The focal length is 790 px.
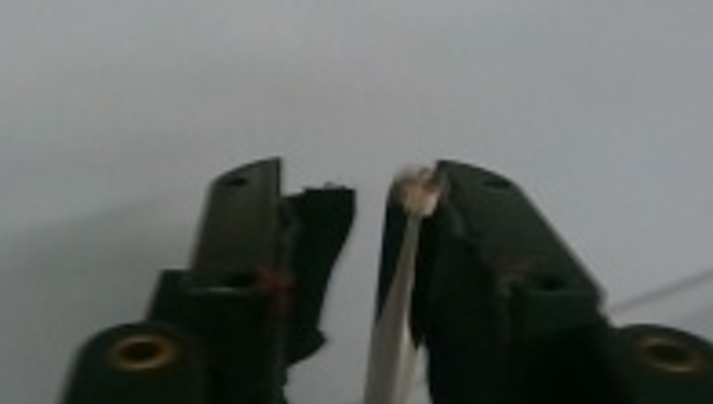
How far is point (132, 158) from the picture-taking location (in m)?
0.158

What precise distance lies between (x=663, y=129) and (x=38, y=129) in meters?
0.148

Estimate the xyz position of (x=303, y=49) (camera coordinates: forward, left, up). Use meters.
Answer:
(0.185, 0.013, 0.036)

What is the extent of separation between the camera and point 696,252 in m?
0.186

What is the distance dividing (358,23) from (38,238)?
92mm

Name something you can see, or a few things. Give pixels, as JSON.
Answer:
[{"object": "pin", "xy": [387, 376]}]

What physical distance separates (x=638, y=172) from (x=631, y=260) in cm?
2.5

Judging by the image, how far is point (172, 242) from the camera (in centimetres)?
15.1

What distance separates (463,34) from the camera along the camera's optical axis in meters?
0.200

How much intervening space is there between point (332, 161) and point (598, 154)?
0.215 ft

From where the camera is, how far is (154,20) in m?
0.178

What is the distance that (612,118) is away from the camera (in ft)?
0.656

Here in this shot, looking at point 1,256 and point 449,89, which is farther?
point 449,89

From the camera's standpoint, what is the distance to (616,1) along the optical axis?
22.1 cm

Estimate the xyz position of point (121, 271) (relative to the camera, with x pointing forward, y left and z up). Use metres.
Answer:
(0.145, 0.044, -0.013)

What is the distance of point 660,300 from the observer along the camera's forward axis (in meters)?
0.177

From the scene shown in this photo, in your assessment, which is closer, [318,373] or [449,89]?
[318,373]
